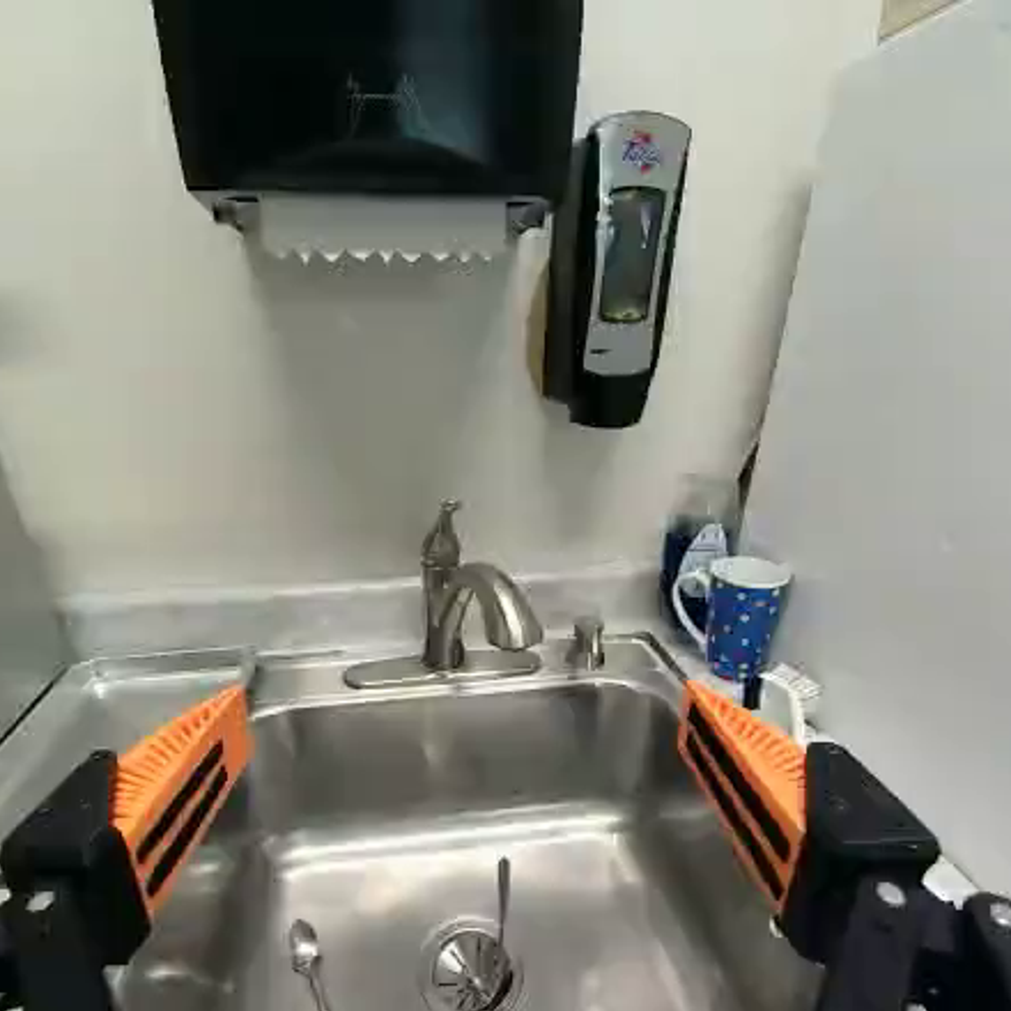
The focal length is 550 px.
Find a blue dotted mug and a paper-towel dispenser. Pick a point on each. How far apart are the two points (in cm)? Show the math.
Blue dotted mug: pixel (743, 587), depth ≈ 64.0 cm
Paper-towel dispenser: pixel (334, 97), depth ≈ 38.0 cm
Offset across the image ≈ 54.5 cm
Depth offset = 64.0 - 38.0 = 26.0 cm
Distance = √(offset across the image² + depth offset²) = √(54.5² + 26.0²) = 60.4 cm
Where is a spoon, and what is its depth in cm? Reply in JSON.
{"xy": [304, 936], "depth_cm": 62.0}
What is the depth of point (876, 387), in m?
0.523
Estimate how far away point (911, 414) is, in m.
0.488
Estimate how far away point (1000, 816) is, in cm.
42.4
